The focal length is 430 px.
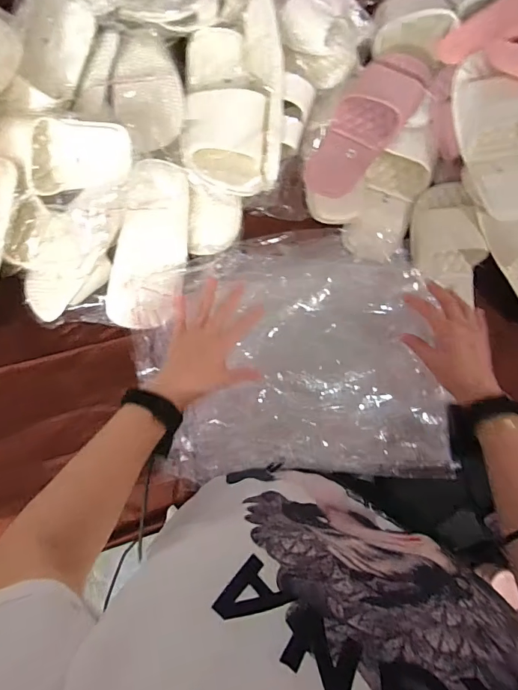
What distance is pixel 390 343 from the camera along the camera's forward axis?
61.2cm

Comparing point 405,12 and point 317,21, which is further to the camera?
point 405,12

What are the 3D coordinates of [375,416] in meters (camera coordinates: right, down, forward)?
(0.161, 0.099, 0.590)

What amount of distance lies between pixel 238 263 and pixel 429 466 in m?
0.383

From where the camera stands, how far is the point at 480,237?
611 millimetres

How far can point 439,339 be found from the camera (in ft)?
1.697

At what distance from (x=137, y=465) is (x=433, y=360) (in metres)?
0.364

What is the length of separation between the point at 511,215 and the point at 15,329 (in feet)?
2.384

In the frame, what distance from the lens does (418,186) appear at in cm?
64.6

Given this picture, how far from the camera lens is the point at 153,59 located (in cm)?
61.9

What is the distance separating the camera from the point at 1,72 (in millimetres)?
542

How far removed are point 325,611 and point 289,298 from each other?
443 mm

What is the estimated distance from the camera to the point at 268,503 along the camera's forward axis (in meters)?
0.361

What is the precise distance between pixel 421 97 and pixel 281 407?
48.4cm

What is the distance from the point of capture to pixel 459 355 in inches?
20.04

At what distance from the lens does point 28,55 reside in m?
0.597

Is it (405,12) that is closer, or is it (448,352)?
(448,352)

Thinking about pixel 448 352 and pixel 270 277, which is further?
pixel 270 277

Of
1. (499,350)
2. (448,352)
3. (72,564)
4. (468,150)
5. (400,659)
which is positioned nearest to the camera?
(400,659)

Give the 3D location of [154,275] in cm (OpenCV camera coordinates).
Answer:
(-14.6, -9.7, 59.9)

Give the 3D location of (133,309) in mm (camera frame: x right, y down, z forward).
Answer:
(-175, -50, 598)

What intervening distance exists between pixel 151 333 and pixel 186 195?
0.653 feet

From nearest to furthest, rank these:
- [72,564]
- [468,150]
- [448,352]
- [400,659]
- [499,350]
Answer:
[400,659] → [72,564] → [448,352] → [468,150] → [499,350]
